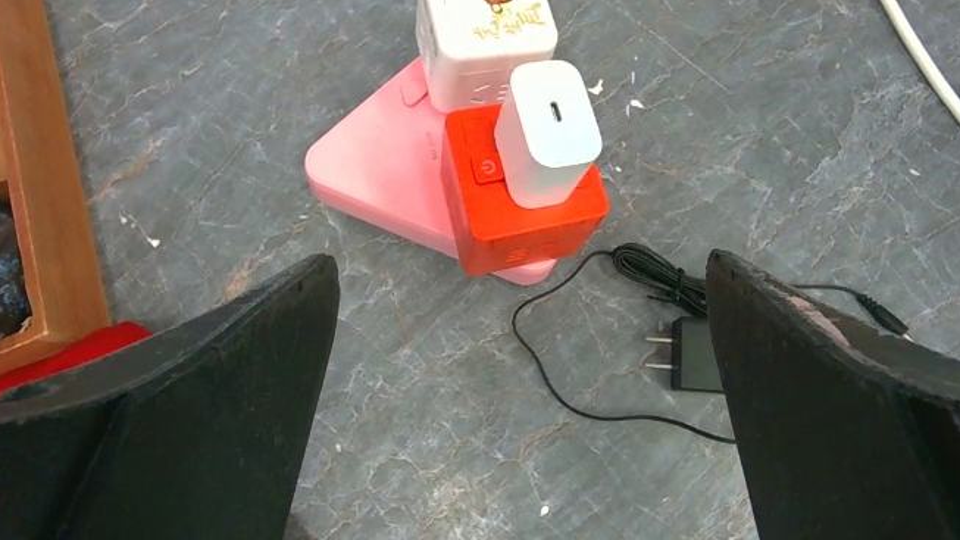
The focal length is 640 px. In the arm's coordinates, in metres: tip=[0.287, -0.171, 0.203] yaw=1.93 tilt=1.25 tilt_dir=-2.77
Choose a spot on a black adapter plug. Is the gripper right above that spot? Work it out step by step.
Black adapter plug: pixel (693, 370)
Going straight down, the gripper lands at: (539, 359)
Error right in the picture ≈ 0.073 m
Error up in the picture ≈ -0.008 m
Picture right, in the arm's axes = (cos(yaw), sin(yaw)) = (cos(1.93), sin(1.93)) = (-0.352, 0.936)
Picture up, in the arm's axes = (-sin(yaw), cos(yaw)) = (-0.936, -0.352)
Move = error right · picture right + error up · picture up = 0.073 · (-0.352, 0.936) + (-0.008) · (-0.936, -0.352) = (-0.018, 0.071) m
New position = tip + move = (0.287, -0.171) + (-0.018, 0.071) = (0.269, -0.100) m
Distance to move = √((-0.018)² + 0.071²) = 0.073 m
Lined up (within 0.02 m)? 0.073 ≥ 0.02, so no
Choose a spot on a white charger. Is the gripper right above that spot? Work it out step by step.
White charger: pixel (550, 143)
Going straight down, the gripper lands at: (539, 359)
Error right in the picture ≈ 0.008 m
Error up in the picture ≈ 0.059 m
Picture right, in the arm's axes = (cos(yaw), sin(yaw)) = (cos(1.93), sin(1.93)) = (-0.352, 0.936)
Picture up, in the arm's axes = (-sin(yaw), cos(yaw)) = (-0.936, -0.352)
Move = error right · picture right + error up · picture up = 0.008 · (-0.352, 0.936) + 0.059 · (-0.936, -0.352) = (-0.058, -0.013) m
New position = tip + move = (0.287, -0.171) + (-0.058, -0.013) = (0.229, -0.184) m
Distance to move = √((-0.058)² + (-0.013)²) = 0.059 m
Lined up (within 0.02 m)? 0.059 ≥ 0.02, so no
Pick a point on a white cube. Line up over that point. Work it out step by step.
White cube: pixel (484, 13)
Going straight down, the gripper lands at: (539, 359)
Error right in the picture ≈ -0.020 m
Error up in the picture ≈ 0.142 m
Picture right, in the arm's axes = (cos(yaw), sin(yaw)) = (cos(1.93), sin(1.93)) = (-0.352, 0.936)
Picture up, in the arm's axes = (-sin(yaw), cos(yaw)) = (-0.936, -0.352)
Move = error right · picture right + error up · picture up = -0.020 · (-0.352, 0.936) + 0.142 · (-0.936, -0.352) = (-0.126, -0.069) m
New position = tip + move = (0.287, -0.171) + (-0.126, -0.069) = (0.161, -0.240) m
Distance to move = √((-0.126)² + (-0.069)²) = 0.144 m
Already lined up (within 0.02 m)? 0.144 ≥ 0.02, so no
